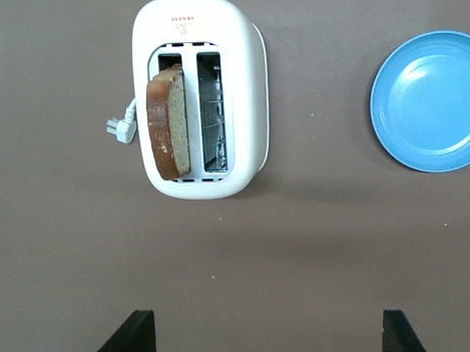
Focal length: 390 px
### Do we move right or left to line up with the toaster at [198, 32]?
left

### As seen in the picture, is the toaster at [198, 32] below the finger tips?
no

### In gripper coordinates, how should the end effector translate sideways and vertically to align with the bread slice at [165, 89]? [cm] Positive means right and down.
(-10.8, -12.0)

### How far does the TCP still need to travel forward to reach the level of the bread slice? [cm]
20.2

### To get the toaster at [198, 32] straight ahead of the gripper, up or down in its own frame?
up

